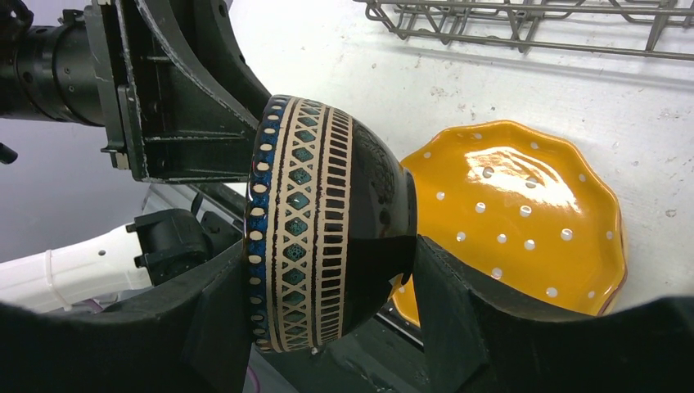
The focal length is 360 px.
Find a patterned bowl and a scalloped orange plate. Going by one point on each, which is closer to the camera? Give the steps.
Patterned bowl: at (331, 229), depth ~ 11.1 cm
Scalloped orange plate: at (519, 206), depth ~ 29.4 cm
Comparison: 11.1 < 29.4
Answer: patterned bowl
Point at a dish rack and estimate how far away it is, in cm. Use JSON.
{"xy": [502, 22], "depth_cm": 37.7}
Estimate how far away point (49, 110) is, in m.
0.203
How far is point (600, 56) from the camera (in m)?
0.323
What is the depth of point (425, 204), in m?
0.340
